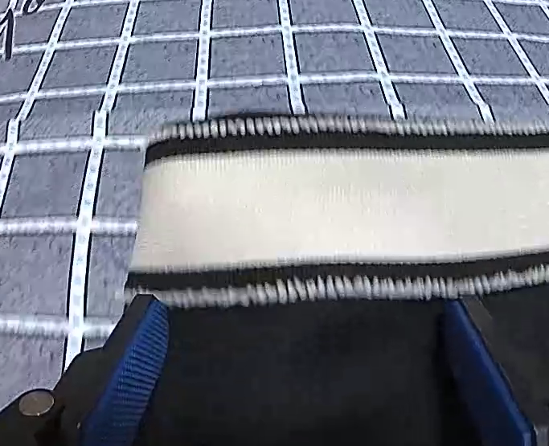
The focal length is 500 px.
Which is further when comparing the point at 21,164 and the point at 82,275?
the point at 21,164

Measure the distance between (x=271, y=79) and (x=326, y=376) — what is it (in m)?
0.146

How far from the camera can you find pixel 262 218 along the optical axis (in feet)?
0.422

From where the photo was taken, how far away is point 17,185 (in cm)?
18.5

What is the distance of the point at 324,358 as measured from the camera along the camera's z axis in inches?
4.54

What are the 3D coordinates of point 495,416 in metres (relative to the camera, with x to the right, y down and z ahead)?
(0.040, 0.037, 0.081)

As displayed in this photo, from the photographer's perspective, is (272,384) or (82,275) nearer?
(272,384)

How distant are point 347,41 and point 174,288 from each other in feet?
0.542

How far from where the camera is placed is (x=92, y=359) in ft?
0.298

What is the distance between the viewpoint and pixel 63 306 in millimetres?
159

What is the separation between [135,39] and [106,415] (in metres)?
0.206

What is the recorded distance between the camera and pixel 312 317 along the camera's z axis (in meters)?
0.120

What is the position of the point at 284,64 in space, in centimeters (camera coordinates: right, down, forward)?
(0.4, -7.4, 22.4)

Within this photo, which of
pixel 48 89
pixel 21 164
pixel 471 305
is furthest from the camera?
pixel 48 89

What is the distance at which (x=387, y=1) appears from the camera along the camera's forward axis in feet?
0.839

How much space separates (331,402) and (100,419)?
54 mm

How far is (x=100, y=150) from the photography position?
7.65 inches

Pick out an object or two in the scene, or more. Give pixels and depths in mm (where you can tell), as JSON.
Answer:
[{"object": "grey checked blanket", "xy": [235, 22], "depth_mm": 242}, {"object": "wide cream waistband", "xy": [436, 210]}]
